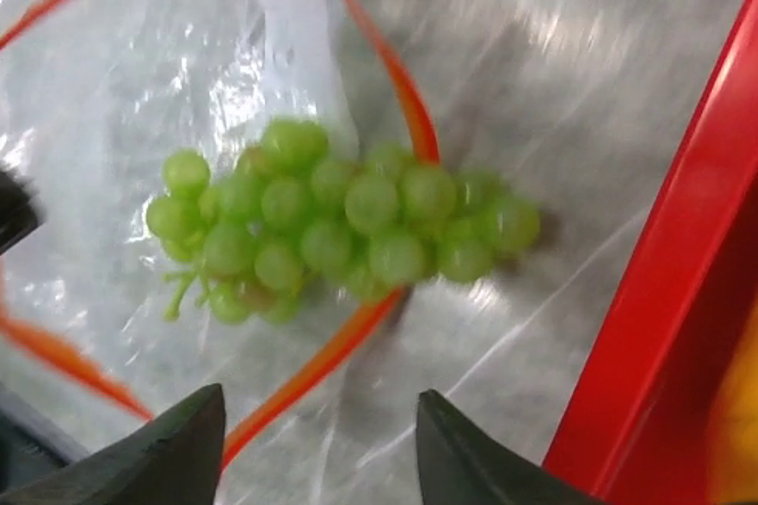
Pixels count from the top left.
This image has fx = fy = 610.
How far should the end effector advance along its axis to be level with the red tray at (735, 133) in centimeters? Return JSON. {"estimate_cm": 1.6}
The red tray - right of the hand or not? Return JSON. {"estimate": true}
